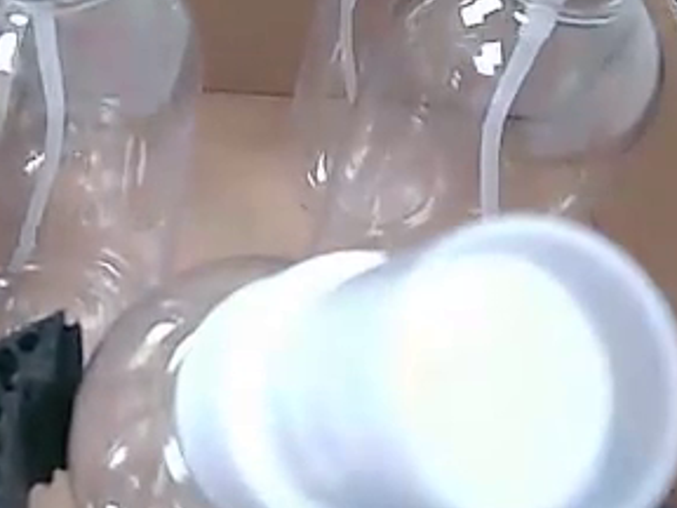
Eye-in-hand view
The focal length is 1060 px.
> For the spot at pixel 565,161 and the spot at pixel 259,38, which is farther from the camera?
The spot at pixel 259,38.
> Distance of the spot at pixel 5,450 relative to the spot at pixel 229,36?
16.0 cm.
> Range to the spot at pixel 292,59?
25.5 cm.
